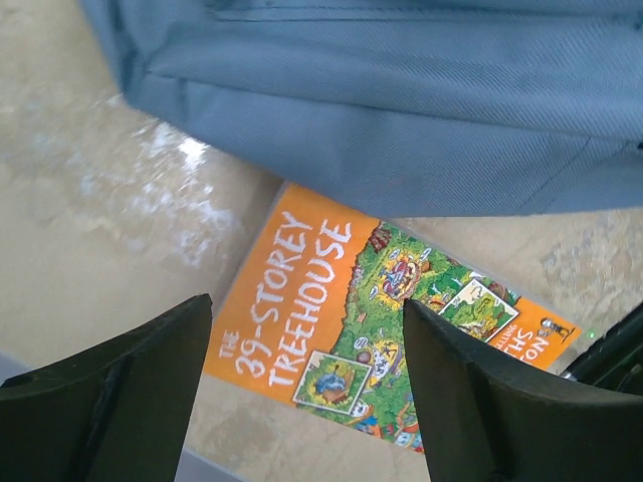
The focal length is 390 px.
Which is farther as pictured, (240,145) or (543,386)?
(240,145)

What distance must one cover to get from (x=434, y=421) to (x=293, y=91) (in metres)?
0.118

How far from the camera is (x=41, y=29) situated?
7.14 inches

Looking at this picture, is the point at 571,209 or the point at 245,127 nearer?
the point at 245,127

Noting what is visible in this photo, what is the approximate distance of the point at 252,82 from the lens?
14.1 cm

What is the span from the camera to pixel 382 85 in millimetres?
139

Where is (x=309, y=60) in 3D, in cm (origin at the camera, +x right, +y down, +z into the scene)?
(-0.6, -6.4, 13.7)

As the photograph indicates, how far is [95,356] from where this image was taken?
0.088m

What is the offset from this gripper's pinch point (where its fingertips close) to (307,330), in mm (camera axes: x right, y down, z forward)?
(-3, 25, 75)

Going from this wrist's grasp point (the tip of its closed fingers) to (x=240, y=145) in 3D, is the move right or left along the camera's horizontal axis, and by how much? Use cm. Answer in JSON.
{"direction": "left", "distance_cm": 2.6}

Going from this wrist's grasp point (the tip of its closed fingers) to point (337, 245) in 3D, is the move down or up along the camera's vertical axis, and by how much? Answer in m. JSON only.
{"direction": "up", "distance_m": 0.024}

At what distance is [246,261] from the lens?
0.674 ft

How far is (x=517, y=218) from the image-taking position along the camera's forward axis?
0.237 m

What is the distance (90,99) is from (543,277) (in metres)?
0.280

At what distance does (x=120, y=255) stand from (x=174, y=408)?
5.45 inches

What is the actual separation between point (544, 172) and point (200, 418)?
253 millimetres

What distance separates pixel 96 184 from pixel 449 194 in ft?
0.592

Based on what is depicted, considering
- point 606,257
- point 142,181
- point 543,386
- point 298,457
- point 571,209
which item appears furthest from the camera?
point 298,457

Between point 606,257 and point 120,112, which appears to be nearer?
point 120,112

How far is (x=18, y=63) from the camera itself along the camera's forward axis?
0.185 metres

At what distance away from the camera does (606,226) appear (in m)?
0.244

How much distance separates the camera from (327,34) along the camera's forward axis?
0.136 m

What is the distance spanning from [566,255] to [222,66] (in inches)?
9.07

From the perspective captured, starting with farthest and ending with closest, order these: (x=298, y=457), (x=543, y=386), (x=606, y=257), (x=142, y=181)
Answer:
(x=298, y=457), (x=606, y=257), (x=142, y=181), (x=543, y=386)

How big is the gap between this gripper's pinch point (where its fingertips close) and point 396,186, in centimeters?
6.4

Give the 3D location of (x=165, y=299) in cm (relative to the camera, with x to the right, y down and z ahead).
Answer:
(-9.7, 3.3, 23.3)

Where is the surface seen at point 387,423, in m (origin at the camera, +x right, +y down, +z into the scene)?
(0.038, 0.116, 0.252)
